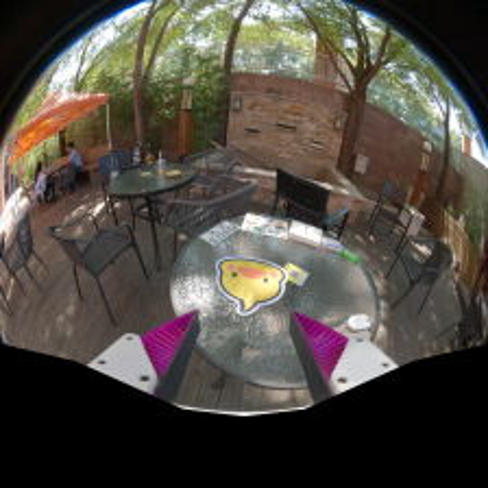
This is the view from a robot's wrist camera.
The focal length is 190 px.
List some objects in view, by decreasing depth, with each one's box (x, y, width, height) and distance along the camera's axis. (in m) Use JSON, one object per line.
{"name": "black metal chair", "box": [368, 181, 44, 72], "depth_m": 3.181}
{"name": "wooden lamp post", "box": [179, 76, 17, 87], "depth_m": 2.669}
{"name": "black metal chair", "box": [98, 148, 37, 81], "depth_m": 1.817}
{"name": "black metal chair", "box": [272, 168, 79, 72], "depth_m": 1.287}
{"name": "round glass table", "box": [109, 163, 87, 109], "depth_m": 1.244}
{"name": "gray wicker chair", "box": [166, 174, 91, 83], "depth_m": 1.034}
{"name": "black metal chair", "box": [46, 213, 102, 112], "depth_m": 1.000}
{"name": "small yellow card", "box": [283, 264, 26, 21], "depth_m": 0.646}
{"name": "yellow chick sticker", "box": [216, 257, 72, 59], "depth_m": 0.594}
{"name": "round glass table", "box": [170, 231, 209, 157], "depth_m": 0.422}

